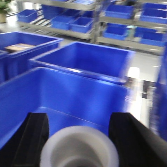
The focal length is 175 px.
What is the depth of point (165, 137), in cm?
56.4
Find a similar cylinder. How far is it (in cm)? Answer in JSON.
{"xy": [78, 148], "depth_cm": 11.0}
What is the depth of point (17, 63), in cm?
72.5
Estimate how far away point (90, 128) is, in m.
0.111
